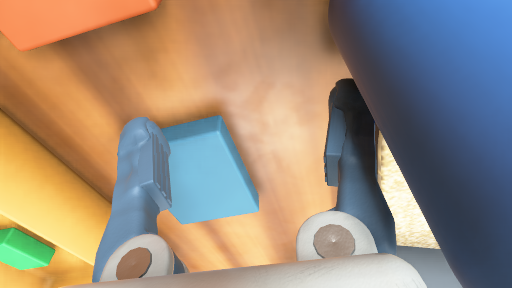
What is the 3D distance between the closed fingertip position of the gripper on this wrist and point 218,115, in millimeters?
30

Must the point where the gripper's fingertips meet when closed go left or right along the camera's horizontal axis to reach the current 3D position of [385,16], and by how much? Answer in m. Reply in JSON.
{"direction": "right", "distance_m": 0.037}

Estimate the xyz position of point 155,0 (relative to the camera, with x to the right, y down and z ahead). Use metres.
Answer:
(-0.035, -0.050, 0.096)

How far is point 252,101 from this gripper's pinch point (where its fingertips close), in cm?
2.4

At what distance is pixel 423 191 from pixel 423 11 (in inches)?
1.46

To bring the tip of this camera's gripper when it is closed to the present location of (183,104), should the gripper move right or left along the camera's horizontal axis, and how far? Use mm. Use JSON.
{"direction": "left", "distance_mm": 32}

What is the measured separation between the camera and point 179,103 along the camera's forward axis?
143 mm

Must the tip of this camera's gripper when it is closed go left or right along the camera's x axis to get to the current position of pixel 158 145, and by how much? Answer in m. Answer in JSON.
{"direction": "left", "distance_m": 0.035}

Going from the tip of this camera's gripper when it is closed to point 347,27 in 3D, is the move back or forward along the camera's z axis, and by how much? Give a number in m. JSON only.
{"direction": "back", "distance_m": 0.035}

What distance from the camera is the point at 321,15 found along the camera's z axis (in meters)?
0.114

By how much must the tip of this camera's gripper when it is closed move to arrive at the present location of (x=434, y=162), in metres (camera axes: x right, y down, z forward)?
(0.036, 0.015, -0.076)

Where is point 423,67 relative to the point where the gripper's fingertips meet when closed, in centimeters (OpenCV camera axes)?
(3.7, -0.3, -7.0)

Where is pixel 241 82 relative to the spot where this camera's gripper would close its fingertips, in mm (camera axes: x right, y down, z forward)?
(-2, -19, 13)

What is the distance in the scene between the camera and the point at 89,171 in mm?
180

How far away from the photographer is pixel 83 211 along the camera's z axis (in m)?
0.176

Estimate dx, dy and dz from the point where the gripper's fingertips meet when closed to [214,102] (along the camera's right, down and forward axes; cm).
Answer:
(-1.6, -1.0, 2.1)

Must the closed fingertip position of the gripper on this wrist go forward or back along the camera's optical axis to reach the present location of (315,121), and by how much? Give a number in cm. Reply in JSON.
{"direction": "forward", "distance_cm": 3.2}

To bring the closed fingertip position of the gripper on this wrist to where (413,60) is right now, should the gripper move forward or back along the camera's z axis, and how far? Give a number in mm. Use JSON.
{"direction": "back", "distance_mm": 67}

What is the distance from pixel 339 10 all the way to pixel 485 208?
0.080 m

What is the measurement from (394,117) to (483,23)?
21mm
